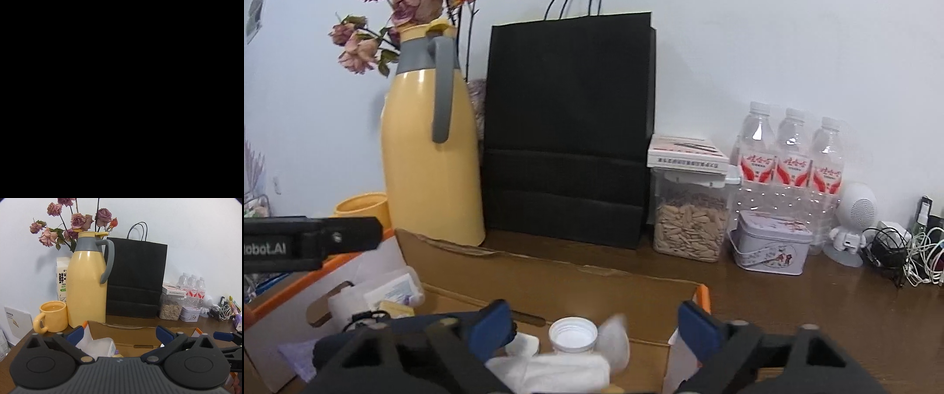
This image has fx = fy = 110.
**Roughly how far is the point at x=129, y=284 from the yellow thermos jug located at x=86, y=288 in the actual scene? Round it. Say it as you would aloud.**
Twenty centimetres.

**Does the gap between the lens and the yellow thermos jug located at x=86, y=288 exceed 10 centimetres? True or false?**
True.

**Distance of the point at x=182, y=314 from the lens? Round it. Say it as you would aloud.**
Forty-eight centimetres.

